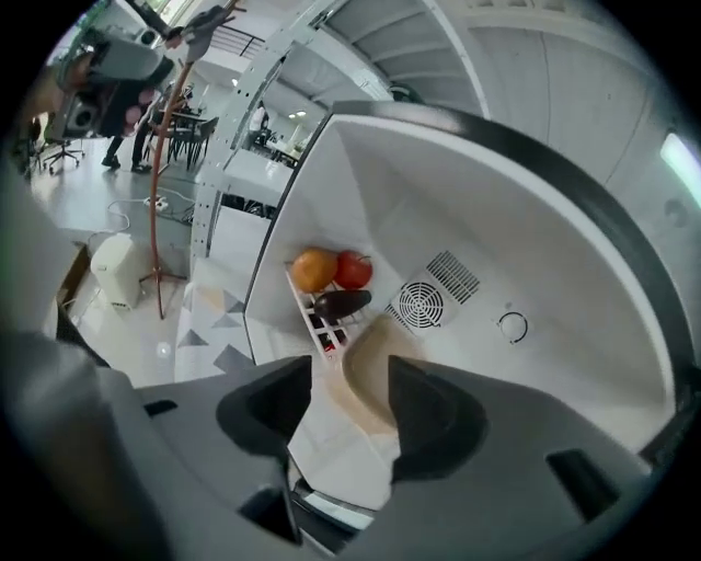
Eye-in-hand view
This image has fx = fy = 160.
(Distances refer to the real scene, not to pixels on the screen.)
(1) How far apart, point to point, are the point at (x=252, y=182) and the point at (x=438, y=149)?
Solution: Straight line: 467 mm.
(2) What depth does the camera see the red fruit at (x=353, y=268) at?
Solution: About 303 mm.
(3) Estimate how far the dark aubergine at (x=342, y=304) lies from the point at (x=264, y=185) in the physical scene.
Solution: That's roughly 401 mm.
(4) How far back from the lens is the round fan grille at (x=418, y=304)?
Solution: Estimated at 274 mm.
(5) what is distance between the point at (x=221, y=238) and the point at (x=249, y=358)
Solution: About 610 mm, straight-line.
(6) What is the depth value of the dark aubergine at (x=342, y=304)?
Solution: Somewhere near 252 mm.
